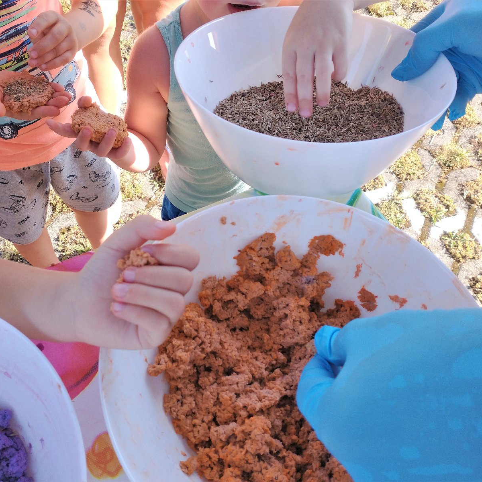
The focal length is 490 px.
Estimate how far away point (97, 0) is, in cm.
64.5
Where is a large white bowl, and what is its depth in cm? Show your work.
Pixel: (217, 255)
Opposite edges: (104, 412), (387, 223)
Size in pixels = √((387 − 104)² + (412 − 223)²) = 340 px
True size ≈ 28.4 cm
Distance from the camera = focal length × true size ÷ size in pixels = 490 × 28.4 ÷ 340 = 40.9 cm
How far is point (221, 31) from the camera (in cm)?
47.1
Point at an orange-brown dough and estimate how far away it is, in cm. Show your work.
Pixel: (251, 366)
Opposite edges: (233, 480), (273, 235)
Size in pixels = √((273 − 233)² + (480 − 235)²) = 248 px
True size ≈ 20.2 cm
Distance from the camera = focal length × true size ÷ size in pixels = 490 × 20.2 ÷ 248 = 39.9 cm
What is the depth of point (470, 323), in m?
0.289
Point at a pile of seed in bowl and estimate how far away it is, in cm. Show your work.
Pixel: (323, 121)
Opposite edges: (214, 111), (401, 117)
Size in pixels = √((401 − 214)² + (117 − 111)²) = 187 px
True size ≈ 17.4 cm
Distance from the camera = focal length × true size ÷ size in pixels = 490 × 17.4 ÷ 187 = 45.6 cm
